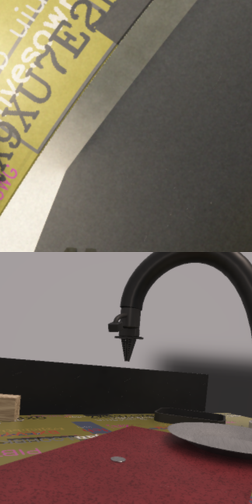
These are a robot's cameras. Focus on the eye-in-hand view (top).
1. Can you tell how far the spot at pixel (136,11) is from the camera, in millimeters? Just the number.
223
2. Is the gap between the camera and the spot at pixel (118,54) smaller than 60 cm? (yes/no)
no
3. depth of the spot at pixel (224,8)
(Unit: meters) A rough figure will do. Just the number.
0.53
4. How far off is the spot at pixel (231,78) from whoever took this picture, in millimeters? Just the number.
300
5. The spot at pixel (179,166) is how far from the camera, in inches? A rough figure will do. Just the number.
11
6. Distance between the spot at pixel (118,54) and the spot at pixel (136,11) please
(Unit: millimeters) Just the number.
857
